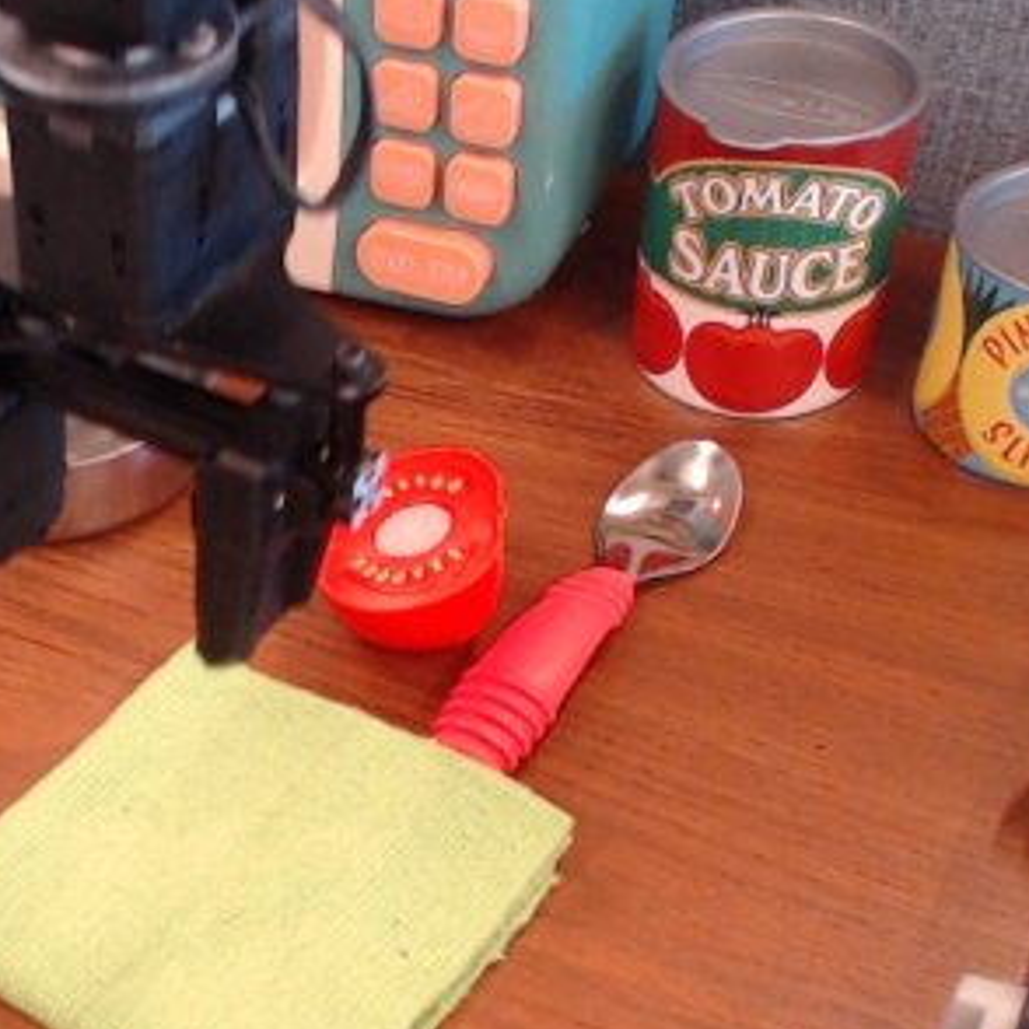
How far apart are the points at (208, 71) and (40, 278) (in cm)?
5.0
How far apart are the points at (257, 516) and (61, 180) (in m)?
0.06
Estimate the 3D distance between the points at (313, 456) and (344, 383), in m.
0.02
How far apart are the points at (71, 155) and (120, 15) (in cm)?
2.6
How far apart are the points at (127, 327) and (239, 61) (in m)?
0.05
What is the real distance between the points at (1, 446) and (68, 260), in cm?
5.6
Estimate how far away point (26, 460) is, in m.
0.41
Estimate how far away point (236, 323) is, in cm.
35.2
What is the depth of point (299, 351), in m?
0.35
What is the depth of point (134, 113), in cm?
31.9
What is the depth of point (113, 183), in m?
0.33
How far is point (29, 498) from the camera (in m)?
0.41
